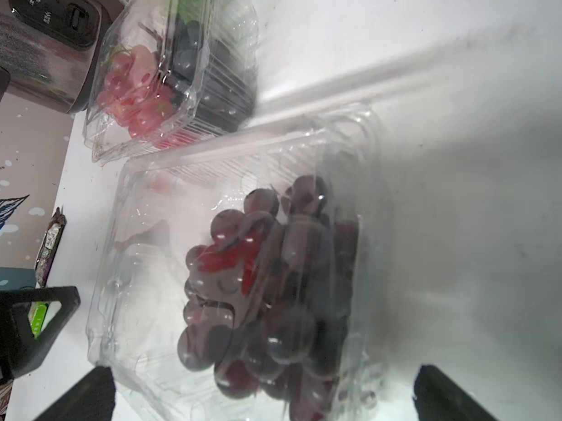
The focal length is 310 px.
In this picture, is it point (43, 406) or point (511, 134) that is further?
point (43, 406)

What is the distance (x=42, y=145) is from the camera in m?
0.63

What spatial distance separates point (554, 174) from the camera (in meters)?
0.12

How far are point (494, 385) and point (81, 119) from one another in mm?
702

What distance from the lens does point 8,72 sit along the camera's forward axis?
16.28 inches

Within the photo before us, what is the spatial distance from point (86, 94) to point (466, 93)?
54.3 centimetres

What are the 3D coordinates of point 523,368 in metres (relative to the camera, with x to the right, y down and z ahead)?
(0.085, 0.052, 0.113)

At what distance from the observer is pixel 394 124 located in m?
0.16

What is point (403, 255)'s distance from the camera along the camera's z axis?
14.5 centimetres

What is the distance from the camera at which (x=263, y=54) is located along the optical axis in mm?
238

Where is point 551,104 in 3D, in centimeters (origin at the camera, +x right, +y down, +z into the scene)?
(10.1, -3.7, 12.0)

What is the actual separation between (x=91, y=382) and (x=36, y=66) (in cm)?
51.7

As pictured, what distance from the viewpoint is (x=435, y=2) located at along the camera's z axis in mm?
157

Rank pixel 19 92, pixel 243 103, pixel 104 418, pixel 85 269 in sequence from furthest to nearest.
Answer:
pixel 19 92, pixel 85 269, pixel 243 103, pixel 104 418

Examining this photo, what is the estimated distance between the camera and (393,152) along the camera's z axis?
0.16 m

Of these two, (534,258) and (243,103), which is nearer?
(534,258)

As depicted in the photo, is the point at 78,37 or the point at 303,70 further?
the point at 78,37

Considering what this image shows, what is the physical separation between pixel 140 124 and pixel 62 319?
157 millimetres

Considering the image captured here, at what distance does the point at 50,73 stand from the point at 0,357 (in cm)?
38.8

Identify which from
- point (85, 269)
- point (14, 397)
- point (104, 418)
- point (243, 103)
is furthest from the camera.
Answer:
point (14, 397)

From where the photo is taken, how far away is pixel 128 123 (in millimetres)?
252

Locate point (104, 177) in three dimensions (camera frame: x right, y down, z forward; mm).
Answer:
(-256, -44, 429)

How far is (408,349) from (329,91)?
0.14 metres
